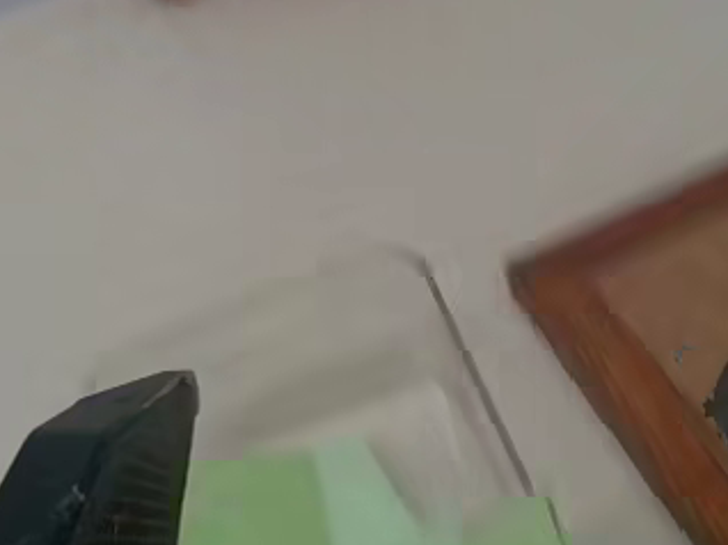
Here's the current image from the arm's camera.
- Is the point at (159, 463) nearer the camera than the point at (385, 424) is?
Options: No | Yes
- Yes
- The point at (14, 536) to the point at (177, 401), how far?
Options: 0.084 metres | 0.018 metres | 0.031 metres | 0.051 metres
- 0.031 metres
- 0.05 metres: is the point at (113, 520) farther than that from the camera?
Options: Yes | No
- Yes
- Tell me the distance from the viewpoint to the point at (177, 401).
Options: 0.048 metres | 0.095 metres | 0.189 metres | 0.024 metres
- 0.095 metres
